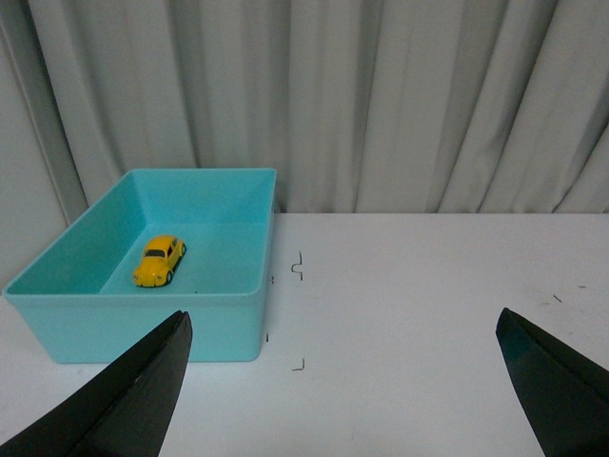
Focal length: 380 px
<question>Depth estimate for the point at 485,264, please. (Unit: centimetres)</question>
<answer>58.0 centimetres</answer>
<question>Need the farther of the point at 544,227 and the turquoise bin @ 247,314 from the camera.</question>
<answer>The point at 544,227</answer>
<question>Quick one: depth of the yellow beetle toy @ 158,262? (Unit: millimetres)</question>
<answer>498 millimetres</answer>
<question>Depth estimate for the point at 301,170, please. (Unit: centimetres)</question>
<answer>61.5 centimetres</answer>
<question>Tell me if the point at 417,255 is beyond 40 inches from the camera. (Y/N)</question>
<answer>N</answer>
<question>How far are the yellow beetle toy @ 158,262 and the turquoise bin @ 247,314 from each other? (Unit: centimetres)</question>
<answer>20.3 centimetres</answer>
